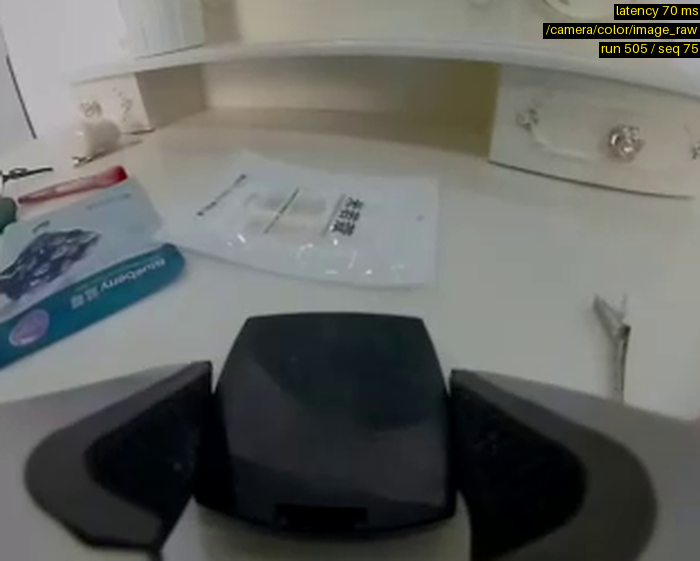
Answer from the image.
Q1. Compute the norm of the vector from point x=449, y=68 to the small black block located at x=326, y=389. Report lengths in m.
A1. Approx. 0.317 m.

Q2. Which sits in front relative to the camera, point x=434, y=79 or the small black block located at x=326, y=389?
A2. The small black block located at x=326, y=389.

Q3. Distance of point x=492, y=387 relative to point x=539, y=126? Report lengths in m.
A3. Approx. 0.192 m.

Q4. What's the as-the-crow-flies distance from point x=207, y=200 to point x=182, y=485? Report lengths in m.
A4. Approx. 0.176 m.

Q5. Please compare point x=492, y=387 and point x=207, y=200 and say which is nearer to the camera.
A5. Point x=492, y=387.

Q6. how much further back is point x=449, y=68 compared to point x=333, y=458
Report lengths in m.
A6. Approx. 0.188 m.

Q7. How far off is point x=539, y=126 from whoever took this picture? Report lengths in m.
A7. Approx. 0.202 m.

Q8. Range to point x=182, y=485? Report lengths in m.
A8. Approx. 0.093 m.

